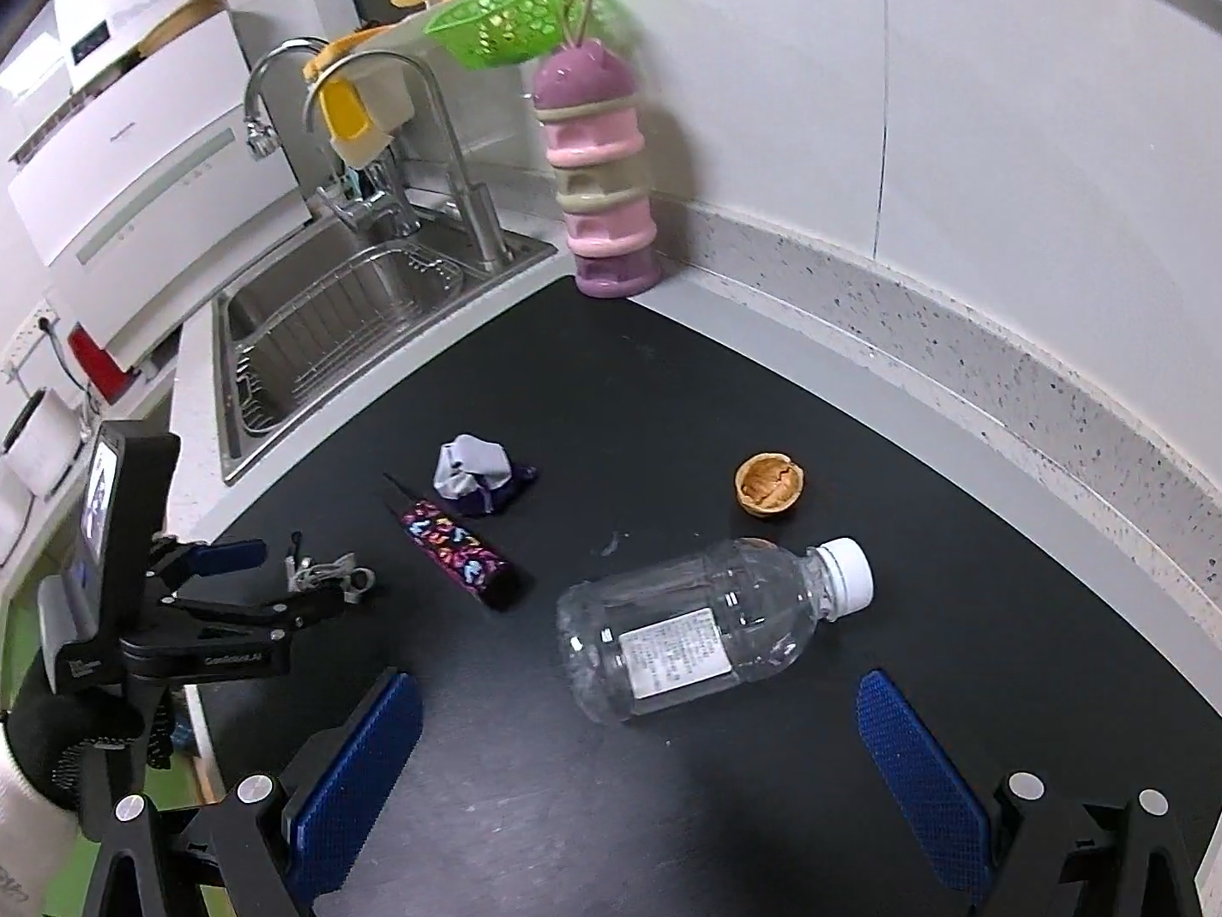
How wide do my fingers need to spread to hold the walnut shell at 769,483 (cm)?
Maybe 3.6cm.

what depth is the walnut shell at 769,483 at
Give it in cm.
26.9cm.

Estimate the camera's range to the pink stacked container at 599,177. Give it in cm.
It's 31.9cm away.

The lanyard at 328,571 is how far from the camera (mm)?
About 282mm from the camera.

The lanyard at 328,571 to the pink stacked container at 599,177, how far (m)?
Close to 0.326m.

